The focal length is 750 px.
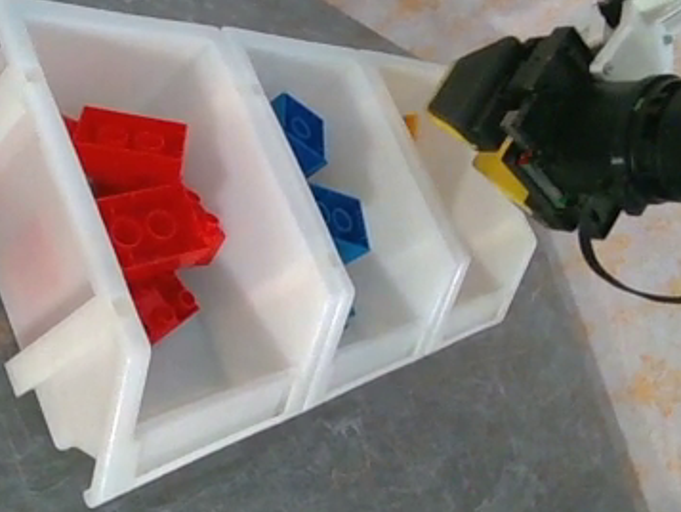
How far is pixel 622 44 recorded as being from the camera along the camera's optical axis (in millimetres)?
411

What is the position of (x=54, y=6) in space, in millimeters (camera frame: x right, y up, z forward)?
(-108, 95, 276)

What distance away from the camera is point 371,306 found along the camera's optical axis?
448mm

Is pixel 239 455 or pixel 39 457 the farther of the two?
pixel 239 455

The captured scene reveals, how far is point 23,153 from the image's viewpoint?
0.852ft

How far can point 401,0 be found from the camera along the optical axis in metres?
0.714

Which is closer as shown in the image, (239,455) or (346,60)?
(239,455)

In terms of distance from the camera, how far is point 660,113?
1.156 feet

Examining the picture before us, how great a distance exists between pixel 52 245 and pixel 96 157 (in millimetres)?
61

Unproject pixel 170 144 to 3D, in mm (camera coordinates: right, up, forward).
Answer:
(-76, 50, 330)

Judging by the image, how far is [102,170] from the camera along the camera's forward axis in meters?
0.311

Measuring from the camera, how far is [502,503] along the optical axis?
506mm

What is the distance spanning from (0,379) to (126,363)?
76mm

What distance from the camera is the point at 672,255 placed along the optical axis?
74.2 cm

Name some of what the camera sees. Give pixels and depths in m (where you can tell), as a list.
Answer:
- containers [102, 10]
- red legos [144, 203]: 0.299 m
- blue legos [344, 224]

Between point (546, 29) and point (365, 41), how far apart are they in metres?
0.234

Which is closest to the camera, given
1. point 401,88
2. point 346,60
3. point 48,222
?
point 48,222
